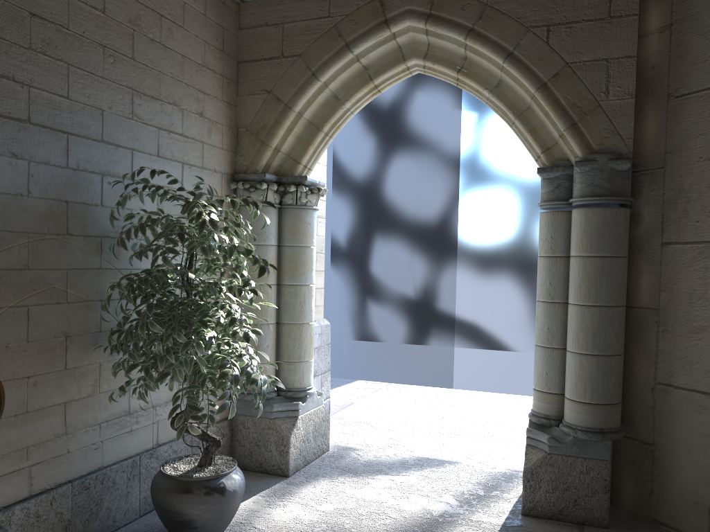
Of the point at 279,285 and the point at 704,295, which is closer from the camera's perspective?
the point at 704,295

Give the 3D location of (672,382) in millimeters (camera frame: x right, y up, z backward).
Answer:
(1489, -410, -2878)

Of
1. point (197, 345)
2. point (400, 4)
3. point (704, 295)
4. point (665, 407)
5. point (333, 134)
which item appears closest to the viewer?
point (197, 345)

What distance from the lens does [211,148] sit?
3359mm

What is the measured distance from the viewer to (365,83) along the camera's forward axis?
3449mm

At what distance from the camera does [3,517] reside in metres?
2.22

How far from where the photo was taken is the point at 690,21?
9.18ft

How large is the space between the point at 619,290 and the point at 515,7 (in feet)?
4.79

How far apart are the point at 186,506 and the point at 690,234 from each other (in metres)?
2.51

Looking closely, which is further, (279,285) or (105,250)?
(279,285)

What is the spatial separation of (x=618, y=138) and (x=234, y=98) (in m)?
2.09

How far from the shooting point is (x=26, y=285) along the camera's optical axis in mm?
2297

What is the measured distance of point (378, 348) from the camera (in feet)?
32.2

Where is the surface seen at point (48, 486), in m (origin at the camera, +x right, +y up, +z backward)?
(-1.21, -0.76, -2.42)

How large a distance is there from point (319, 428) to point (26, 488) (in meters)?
1.85

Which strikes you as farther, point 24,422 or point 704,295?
point 704,295

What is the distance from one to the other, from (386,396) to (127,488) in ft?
10.6

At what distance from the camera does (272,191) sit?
11.7 ft

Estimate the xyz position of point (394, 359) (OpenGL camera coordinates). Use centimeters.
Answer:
(62, -102, -971)

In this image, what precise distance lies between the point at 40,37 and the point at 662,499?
3.34 m

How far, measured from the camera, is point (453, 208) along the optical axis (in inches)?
198

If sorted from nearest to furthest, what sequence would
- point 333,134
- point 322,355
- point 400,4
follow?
point 400,4 → point 333,134 → point 322,355

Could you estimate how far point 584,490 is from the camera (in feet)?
9.61
